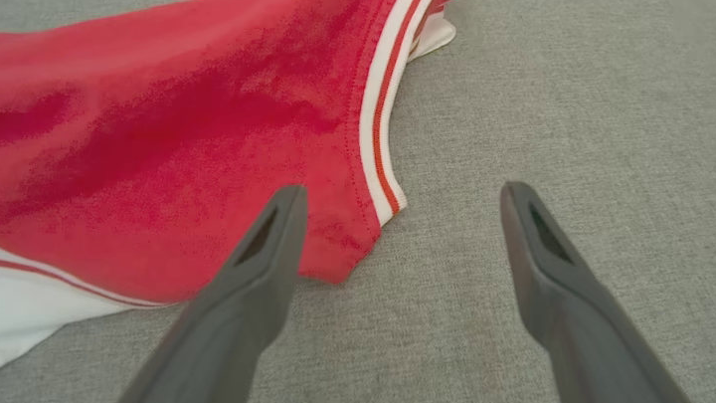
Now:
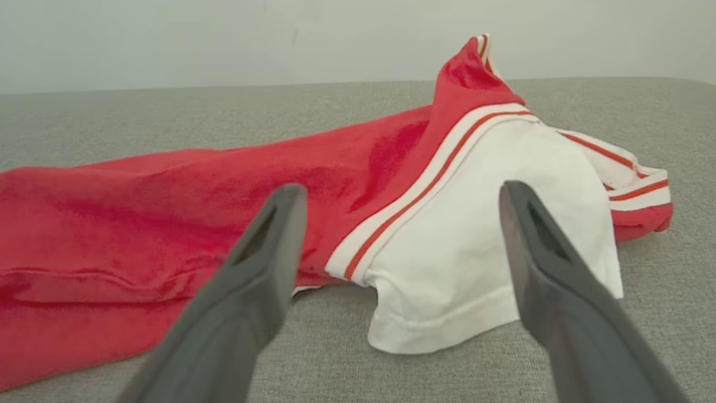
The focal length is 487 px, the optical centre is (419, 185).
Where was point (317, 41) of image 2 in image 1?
out of view
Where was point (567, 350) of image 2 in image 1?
on the gripper
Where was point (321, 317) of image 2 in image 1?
[127, 304]
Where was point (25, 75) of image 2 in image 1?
out of view
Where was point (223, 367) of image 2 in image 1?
on the gripper
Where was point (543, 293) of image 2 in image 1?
on the gripper
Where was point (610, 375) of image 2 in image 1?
on the gripper
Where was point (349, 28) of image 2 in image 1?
out of view
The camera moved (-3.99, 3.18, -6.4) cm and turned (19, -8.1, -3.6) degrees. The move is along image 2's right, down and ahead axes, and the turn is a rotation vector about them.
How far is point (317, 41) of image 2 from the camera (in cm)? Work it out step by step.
Match in image 1: out of view, so can't triangulate
Depth by eye: about 61.9 cm
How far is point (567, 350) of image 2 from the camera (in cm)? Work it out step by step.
Match in image 1: it moves with the camera, so can't triangulate
Depth by eye: about 7.5 cm
